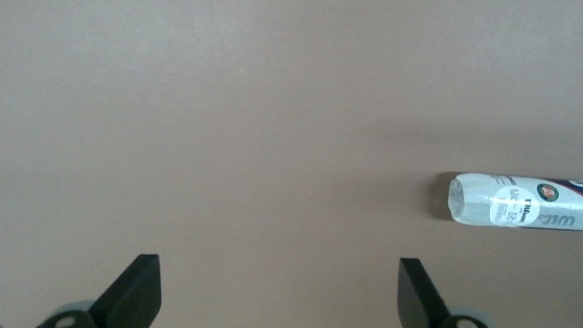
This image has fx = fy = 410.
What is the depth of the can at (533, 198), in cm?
57.7
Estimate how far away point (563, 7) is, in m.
0.590
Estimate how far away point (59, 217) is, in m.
0.625
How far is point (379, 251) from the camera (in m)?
0.638
